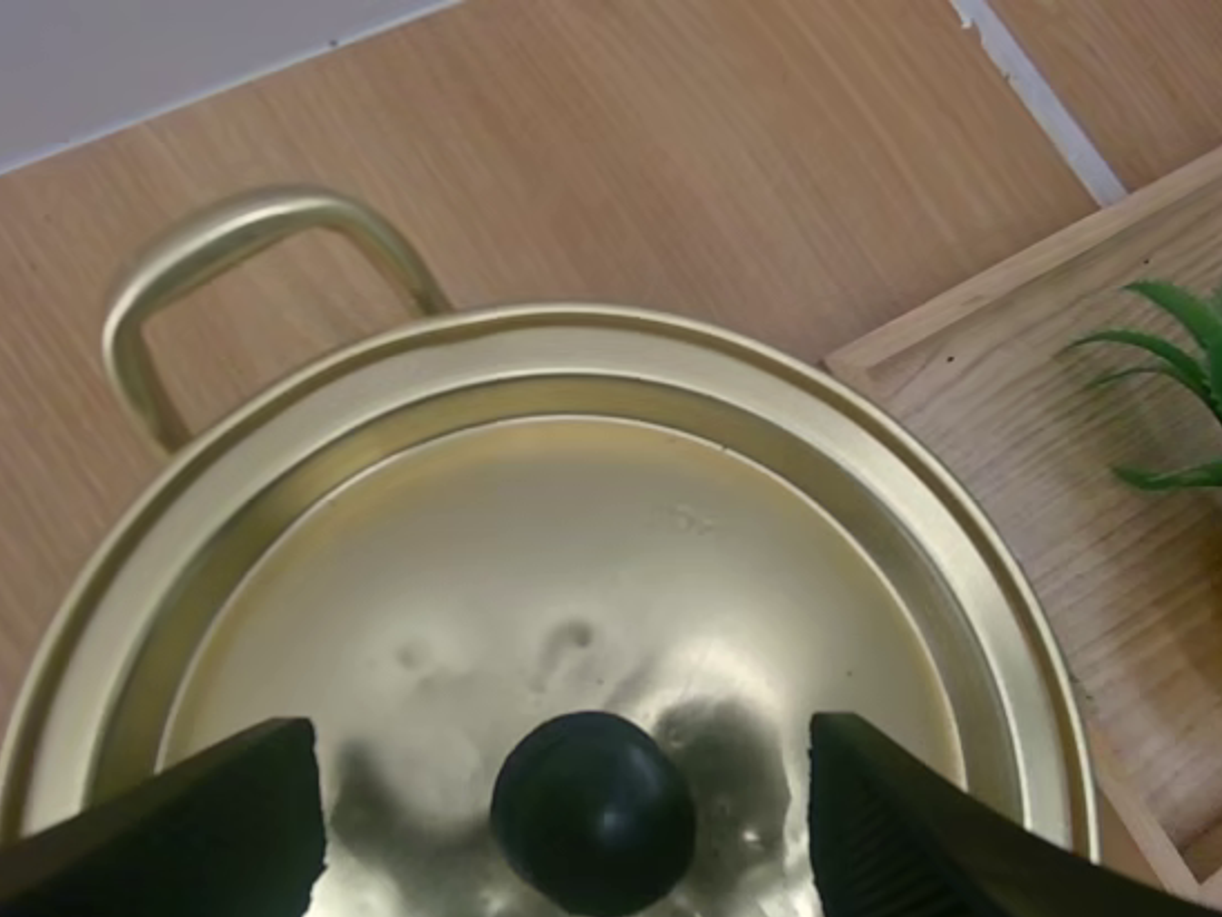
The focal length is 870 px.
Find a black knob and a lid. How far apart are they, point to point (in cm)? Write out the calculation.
Black knob: pixel (589, 815), depth ≈ 11.0 cm
Lid: pixel (596, 556), depth ≈ 15.0 cm
Gap in the image plane ≈ 3.2 cm
Depth gap = 15.0 − 11.0 = 4.0 cm
Straight-line distance = √(gap in the image plane² + depth gap²) = √(3.2² + 4.0²) = 5.1 cm
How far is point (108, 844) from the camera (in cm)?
7.6
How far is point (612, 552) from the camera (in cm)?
15.0
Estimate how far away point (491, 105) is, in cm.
24.7
